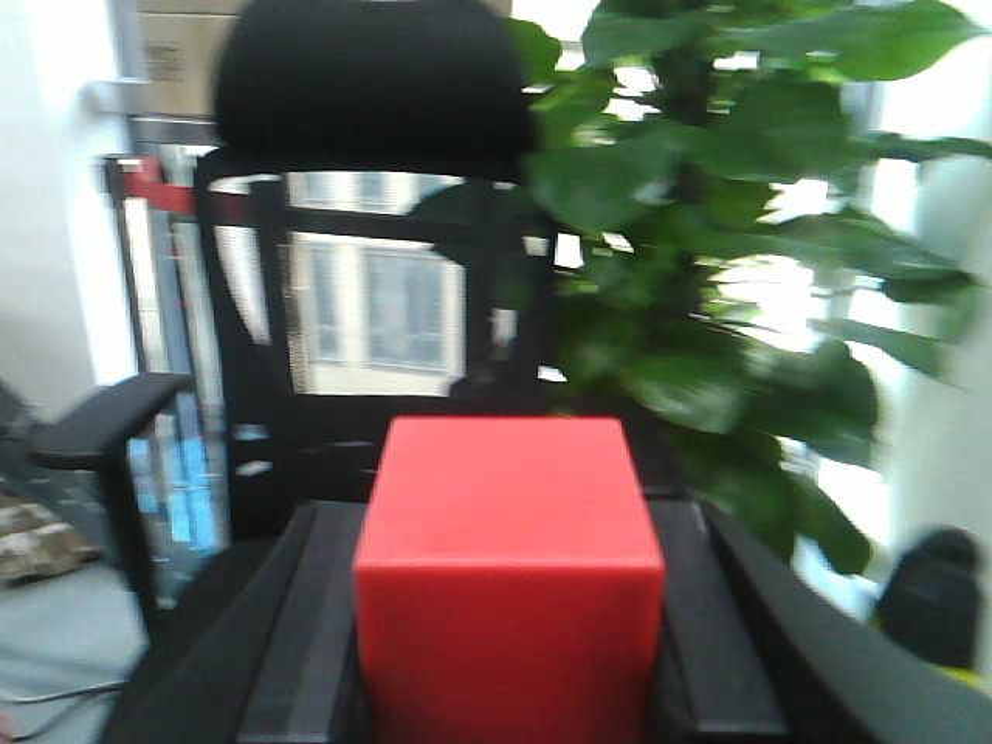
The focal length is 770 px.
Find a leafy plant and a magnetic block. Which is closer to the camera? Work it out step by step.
Leafy plant: pixel (729, 233), depth ≈ 91.4 cm
Magnetic block: pixel (510, 582), depth ≈ 7.8 cm
Depths: 7.8 < 91.4
Answer: magnetic block
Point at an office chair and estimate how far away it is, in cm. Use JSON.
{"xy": [374, 93], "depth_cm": 91.8}
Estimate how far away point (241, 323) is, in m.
1.017
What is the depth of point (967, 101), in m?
1.167
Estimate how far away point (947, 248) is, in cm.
119.5
